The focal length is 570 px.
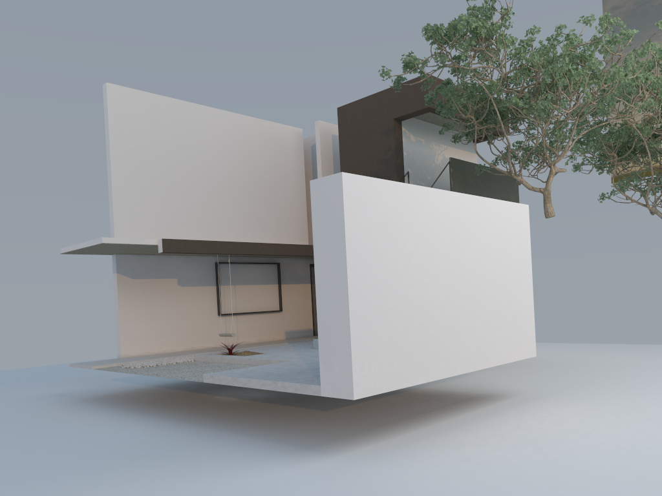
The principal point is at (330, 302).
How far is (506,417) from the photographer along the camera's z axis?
7.59 meters

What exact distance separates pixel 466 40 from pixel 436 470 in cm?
667

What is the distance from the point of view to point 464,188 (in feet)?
42.6

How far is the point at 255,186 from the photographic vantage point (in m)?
14.7

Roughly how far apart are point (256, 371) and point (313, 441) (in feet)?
5.01

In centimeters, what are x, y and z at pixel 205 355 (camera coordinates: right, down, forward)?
(-238, 102, 1084)

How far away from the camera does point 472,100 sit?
33.1 ft

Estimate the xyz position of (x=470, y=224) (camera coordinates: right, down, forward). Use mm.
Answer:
(1861, -1036, 7626)

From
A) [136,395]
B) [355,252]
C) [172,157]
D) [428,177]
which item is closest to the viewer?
[355,252]

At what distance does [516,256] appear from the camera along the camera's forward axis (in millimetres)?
8515

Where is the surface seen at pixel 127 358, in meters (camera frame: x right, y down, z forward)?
(-4.25, 1.17, 11.90)

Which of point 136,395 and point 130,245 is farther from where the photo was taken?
point 136,395

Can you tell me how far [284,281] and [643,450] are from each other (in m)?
10.7

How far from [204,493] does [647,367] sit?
9.81m

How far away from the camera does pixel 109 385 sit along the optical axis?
42.4 ft

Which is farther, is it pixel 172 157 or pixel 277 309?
pixel 277 309

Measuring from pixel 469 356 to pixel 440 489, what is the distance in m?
2.87

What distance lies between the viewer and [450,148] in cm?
1475

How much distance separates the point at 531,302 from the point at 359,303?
398 cm

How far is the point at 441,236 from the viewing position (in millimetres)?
7140

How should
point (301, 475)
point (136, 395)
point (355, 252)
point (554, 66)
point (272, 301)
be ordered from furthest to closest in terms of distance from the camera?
point (272, 301) > point (136, 395) > point (554, 66) > point (355, 252) > point (301, 475)

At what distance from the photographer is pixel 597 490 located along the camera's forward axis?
4.71 metres
